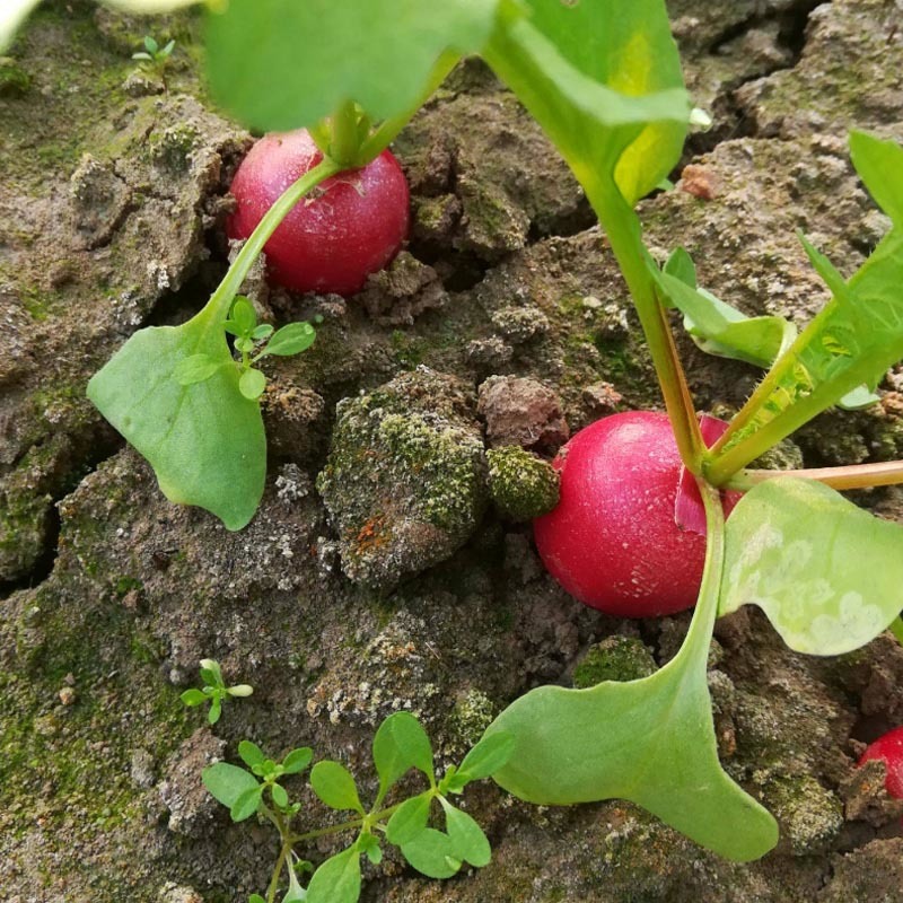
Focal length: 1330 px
For the weed leaf at (401, 748), the width is 0.008 metres.
The span of the partially buried radish at (627, 517) from edge to edge is 0.031 metres.
Measured across, the tiny green sprout at (213, 690) comes to 0.010 metres.
The distance from the partially buried radish at (627, 517) to the tiny green sprout at (213, 690) is 0.068 metres.
The Euclidean distance from the weed leaf at (401, 748) to the radish leaf at (640, 743) measures 0.032 metres.
